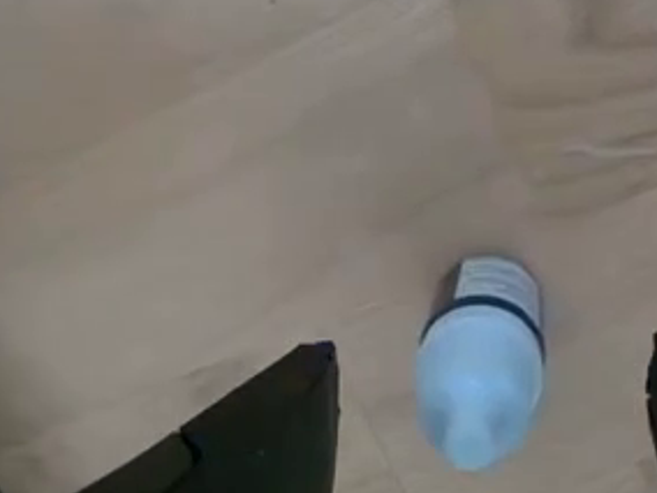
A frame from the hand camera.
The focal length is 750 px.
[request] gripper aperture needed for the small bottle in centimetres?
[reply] 1.7 centimetres
